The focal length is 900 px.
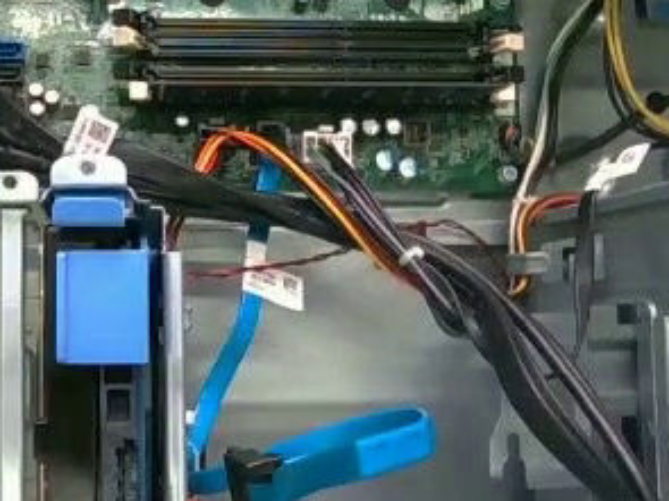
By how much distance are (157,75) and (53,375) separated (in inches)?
6.42

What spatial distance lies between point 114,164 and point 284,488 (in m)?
0.090

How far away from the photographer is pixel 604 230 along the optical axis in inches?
12.50

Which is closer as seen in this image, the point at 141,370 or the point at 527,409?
the point at 141,370

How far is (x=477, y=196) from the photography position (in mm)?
384

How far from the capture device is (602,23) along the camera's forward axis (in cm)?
39.4

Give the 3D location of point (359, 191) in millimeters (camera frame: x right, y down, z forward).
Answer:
(8, -20, 312)

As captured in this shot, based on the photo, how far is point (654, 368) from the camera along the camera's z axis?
23.2 cm

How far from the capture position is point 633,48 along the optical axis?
0.405m

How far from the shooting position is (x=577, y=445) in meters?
0.259

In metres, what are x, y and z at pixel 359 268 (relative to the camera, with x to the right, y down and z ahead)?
(0.009, 0.008, 0.380)

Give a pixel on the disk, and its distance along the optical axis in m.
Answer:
(103, 307), 0.201 m

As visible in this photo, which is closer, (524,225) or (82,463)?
(82,463)

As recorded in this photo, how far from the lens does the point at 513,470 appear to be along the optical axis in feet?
1.086

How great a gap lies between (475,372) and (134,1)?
8.11 inches

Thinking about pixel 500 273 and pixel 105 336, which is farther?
pixel 500 273

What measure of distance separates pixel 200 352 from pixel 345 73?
0.405 feet

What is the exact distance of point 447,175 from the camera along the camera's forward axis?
0.372 m
